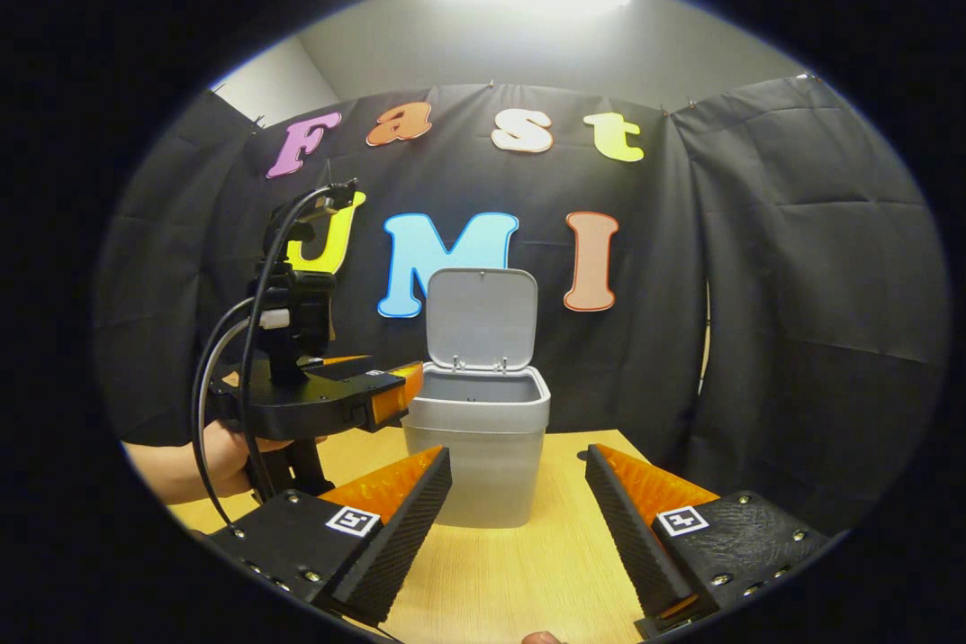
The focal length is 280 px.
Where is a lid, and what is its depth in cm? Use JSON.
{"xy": [479, 298], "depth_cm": 46.5}
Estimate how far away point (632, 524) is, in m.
0.072
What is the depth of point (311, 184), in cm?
58.6
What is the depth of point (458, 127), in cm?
63.6
